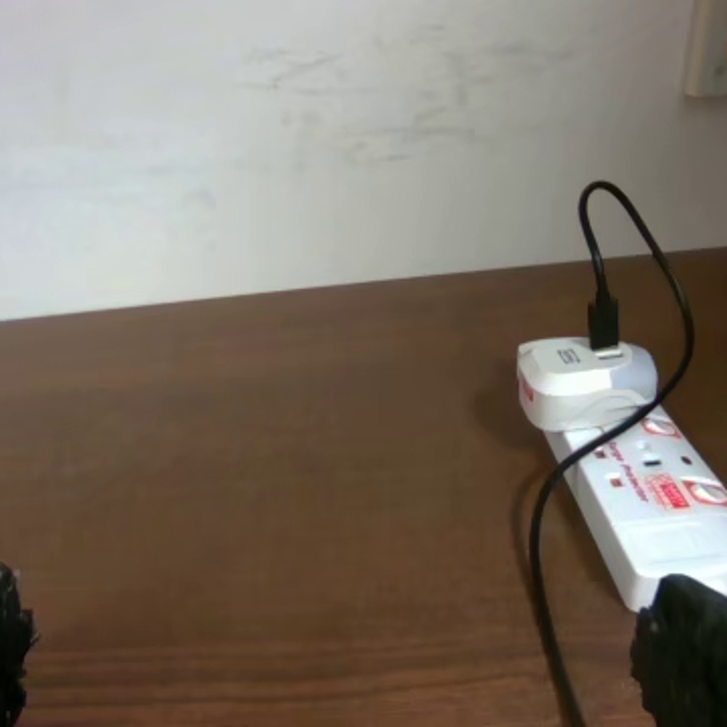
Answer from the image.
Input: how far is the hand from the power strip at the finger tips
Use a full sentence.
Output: The gap between the jaw tips and the power strip is about 24.5cm.
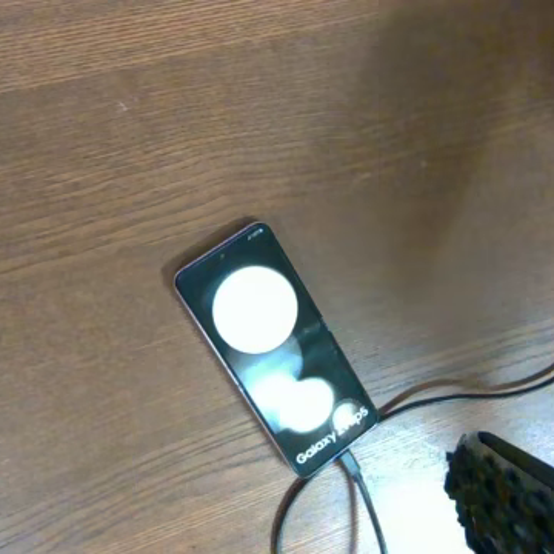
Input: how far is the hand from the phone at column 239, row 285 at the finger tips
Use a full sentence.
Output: The gap between the jaw tips and the phone is about 22.2cm.
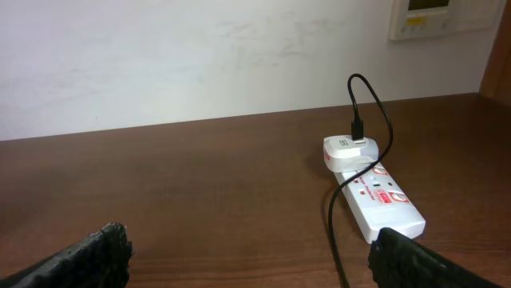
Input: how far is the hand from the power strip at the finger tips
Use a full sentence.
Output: The gap between the jaw tips and the power strip is about 24.8cm.
